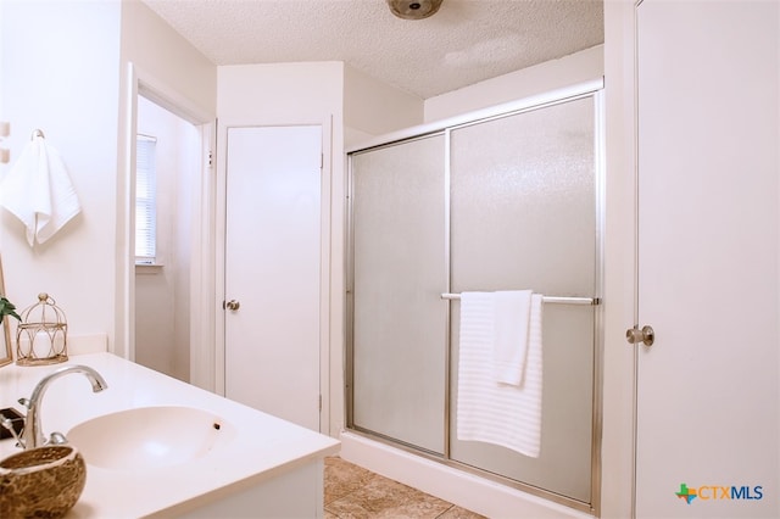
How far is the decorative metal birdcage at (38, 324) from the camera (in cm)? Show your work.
Opposite edges: (41, 292), (41, 365)
Real size: about 25.4 cm
Size in the image = 365 - 292 = 73 px
Focal length: about 440 px
Distance = focal length * real size / size in the image = 440 * 25.4 / 73 = 153.1 cm
